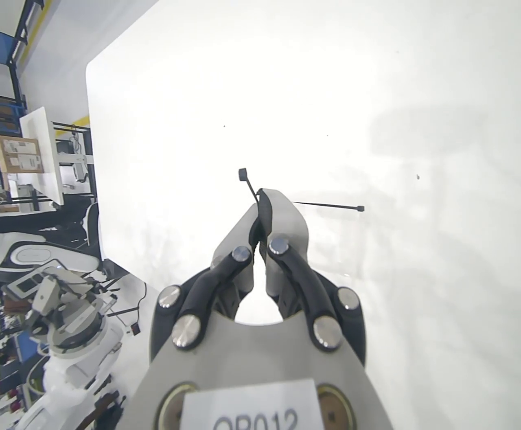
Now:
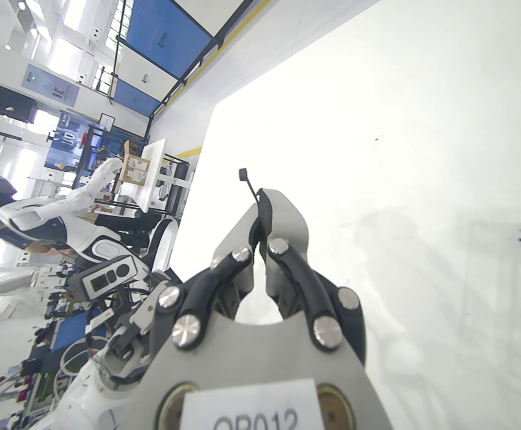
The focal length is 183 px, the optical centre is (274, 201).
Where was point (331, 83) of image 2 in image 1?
[186, 57]
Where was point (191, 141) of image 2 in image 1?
[88, 100]
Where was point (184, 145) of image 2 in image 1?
[82, 106]
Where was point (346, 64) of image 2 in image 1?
[193, 36]
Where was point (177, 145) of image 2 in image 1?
[72, 107]
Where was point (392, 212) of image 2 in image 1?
[243, 185]
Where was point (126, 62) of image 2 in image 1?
out of view
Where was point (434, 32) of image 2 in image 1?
[246, 15]
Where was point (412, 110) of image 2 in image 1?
[243, 98]
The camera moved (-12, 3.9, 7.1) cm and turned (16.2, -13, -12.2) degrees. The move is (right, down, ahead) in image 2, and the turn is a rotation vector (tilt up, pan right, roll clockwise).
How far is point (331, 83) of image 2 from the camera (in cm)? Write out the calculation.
In image 1: (186, 57)
Lens distortion: small
Corrected for the turn = (186, 57) rotated by (-16.2, 13, 12.2) degrees = (262, 124)
Disparity in x = 262 − 331 = -69 px
Pixels from centre = 262 − 274 = -12 px
Depth = (focal length × move right − pixels from centre × move ahead) ÷ disparity = (183 × (-12) − (-12) × 7.1) ÷ (-69) = (-2196 − (-85.2)) ÷ (-69) = -2110.8 ÷ (-69) = 30.6 cm
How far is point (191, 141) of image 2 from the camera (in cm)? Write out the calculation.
In image 1: (88, 100)
Lens distortion: small
Corrected for the turn = (88, 100) rotated by (-16.2, 13, 12.2) degrees = (185, 146)
Disparity in x = 185 − 191 = -6 px, too small to triangulate
Depth by eye ≈ 265.3 cm
